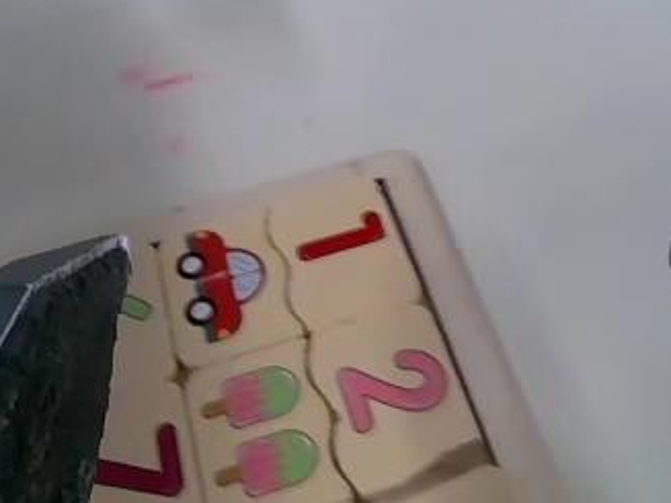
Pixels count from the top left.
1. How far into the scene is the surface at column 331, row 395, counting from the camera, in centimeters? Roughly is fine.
I'd say 17 centimeters.
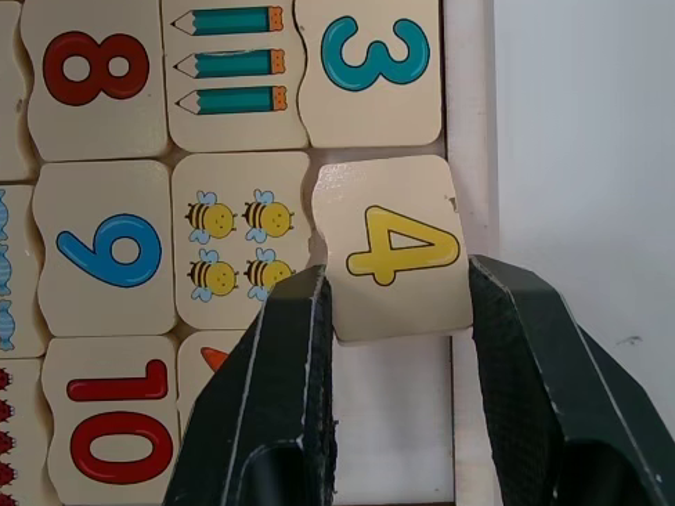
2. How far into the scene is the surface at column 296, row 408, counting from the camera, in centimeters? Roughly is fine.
I'd say 6 centimeters.
